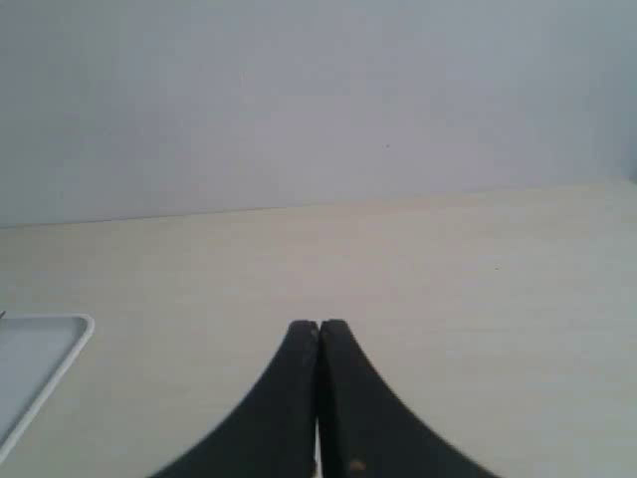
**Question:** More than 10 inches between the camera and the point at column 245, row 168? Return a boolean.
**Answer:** true

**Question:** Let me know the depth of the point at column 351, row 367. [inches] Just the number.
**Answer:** 3.6

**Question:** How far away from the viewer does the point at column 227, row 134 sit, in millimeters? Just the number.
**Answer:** 649

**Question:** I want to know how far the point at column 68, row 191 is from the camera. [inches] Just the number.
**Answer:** 27.4

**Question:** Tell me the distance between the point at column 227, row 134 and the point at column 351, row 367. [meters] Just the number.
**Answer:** 0.589

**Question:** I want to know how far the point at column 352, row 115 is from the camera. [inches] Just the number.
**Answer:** 24.8

